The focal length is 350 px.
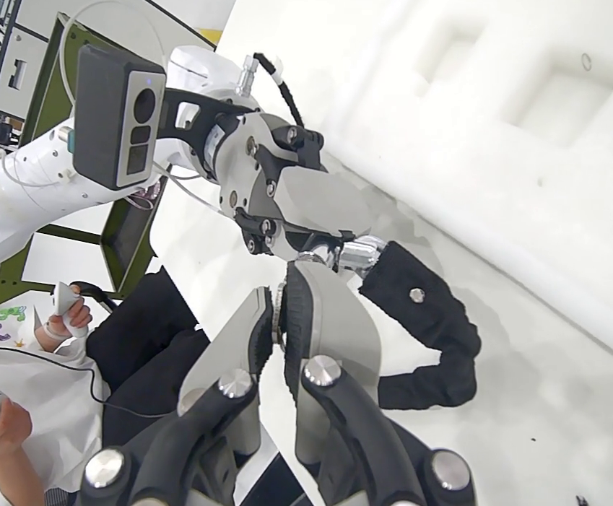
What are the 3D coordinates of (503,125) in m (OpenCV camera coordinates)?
(0.125, -0.081, 0.231)

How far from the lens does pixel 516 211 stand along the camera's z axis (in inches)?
8.44

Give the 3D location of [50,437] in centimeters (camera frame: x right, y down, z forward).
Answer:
(-50.1, 35.7, 59.3)

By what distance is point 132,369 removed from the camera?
74.5 centimetres

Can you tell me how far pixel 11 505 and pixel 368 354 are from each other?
79.6 centimetres

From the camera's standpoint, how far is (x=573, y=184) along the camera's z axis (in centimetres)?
19.9

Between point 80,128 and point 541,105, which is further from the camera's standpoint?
point 541,105

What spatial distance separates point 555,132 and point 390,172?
0.11 metres

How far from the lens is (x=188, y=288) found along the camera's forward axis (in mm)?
530

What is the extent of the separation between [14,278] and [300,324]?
42.65 inches

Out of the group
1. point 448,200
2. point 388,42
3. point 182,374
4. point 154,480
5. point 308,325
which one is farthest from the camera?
point 182,374

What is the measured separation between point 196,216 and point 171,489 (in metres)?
0.52

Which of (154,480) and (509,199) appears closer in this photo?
(154,480)

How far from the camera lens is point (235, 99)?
0.27m

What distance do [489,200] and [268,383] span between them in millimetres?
289

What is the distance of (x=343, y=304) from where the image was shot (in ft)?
0.34

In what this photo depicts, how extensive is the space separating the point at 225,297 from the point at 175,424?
1.311 ft

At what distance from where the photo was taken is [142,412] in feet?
2.08

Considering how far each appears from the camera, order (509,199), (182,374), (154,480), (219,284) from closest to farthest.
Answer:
(154,480) < (509,199) < (219,284) < (182,374)

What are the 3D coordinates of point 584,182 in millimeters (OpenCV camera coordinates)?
(154, -40, 196)

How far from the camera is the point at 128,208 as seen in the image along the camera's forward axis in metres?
1.20

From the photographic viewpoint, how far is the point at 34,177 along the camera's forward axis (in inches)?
12.11
